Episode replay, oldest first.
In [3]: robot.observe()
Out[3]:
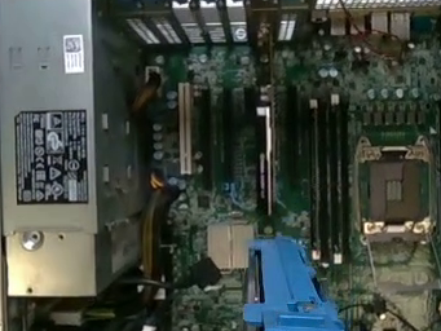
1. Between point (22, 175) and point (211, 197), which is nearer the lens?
Point (22, 175)
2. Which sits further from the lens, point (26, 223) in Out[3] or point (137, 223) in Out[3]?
Point (137, 223) in Out[3]
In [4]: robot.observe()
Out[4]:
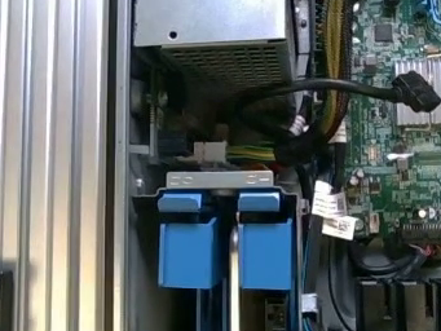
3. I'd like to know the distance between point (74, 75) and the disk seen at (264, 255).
26.1 cm
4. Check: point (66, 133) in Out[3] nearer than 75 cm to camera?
Yes
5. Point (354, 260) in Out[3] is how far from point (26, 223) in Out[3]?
29.8 cm
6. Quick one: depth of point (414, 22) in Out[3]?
46.5 cm
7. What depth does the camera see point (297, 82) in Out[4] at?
25.8 cm
